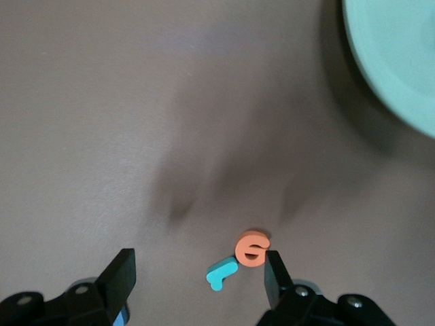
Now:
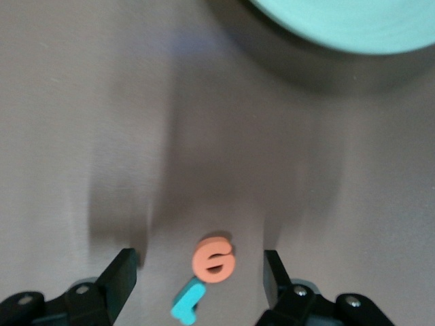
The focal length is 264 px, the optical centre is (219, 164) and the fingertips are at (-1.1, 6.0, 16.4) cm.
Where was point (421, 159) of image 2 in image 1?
out of view
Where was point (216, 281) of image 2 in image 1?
[248, 265]
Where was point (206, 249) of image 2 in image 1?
[249, 239]
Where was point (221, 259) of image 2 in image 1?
[258, 250]
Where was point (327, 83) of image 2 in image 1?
[392, 145]
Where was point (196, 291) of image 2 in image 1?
[229, 267]
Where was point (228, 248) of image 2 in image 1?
[266, 243]
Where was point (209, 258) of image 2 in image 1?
[250, 246]
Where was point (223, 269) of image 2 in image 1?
[257, 258]
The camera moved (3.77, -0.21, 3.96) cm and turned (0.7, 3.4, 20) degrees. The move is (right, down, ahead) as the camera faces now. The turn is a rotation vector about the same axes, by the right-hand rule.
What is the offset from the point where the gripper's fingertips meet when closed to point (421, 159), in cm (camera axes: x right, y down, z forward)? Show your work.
Match in image 1: out of view, so can't triangulate
Depth by eye ~ 17.5 cm
Right of the camera ~ 13.6 cm
Down from the camera ~ -0.3 cm
From the fingertips = (right, down, depth) - fingertips = (13.6, -0.3, 17.5) - (-1.1, 6.0, 16.4) = (14.7, -6.3, 1.1) cm
If I closed now, would that point be between the fingertips? no
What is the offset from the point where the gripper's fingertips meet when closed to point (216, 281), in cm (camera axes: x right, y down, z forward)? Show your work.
Match in image 1: (248, 265)
Lens distortion: small
Corrected for the turn = (248, 265) rotated by (-0.7, -3.4, -20) degrees = (266, 254)
Shift in x = 266 - 216 = 50 px
Pixels from centre = 266 - 219 = 47 px
Depth = (focal length * move right - pixels from centre * move ahead) / shift = (264 * 3.77 - 47 * 3.96) / 50 = (995.28 - 186.12) / 50 = 809.16 / 50 = 16.2 cm
Right of the camera = (x - centre x) * depth / focal length = (216 - 219) * 16.2 / 264 = -0.2 cm
Down from the camera = (y - centre y) * depth / focal length = (281 - 164) * 16.2 / 264 = 7.2 cm
From the fingertips = (right, down, depth) - fingertips = (-0.2, 7.2, 16.2) - (-1.1, 6.0, 16.4) = (0.9, 1.2, -0.2) cm
If I closed now, would that point be between the fingertips? maybe
